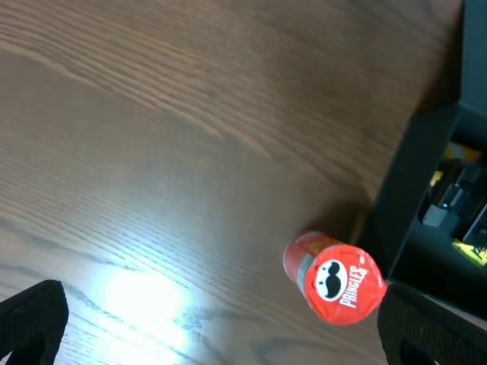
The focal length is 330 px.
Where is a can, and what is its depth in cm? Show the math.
Pixel: (332, 269)
Edges: (305, 296), (366, 253)
Span in pixels = sqrt((366 - 305)**2 + (296 - 253)**2) = 75 px
Physical span ~ 6.6 cm
Distance from the camera = focal length * physical span / span in pixels = 330 * 6.6 / 75 = 29.0 cm
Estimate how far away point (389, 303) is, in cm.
9.0
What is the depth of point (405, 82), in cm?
38.9
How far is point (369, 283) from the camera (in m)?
0.291
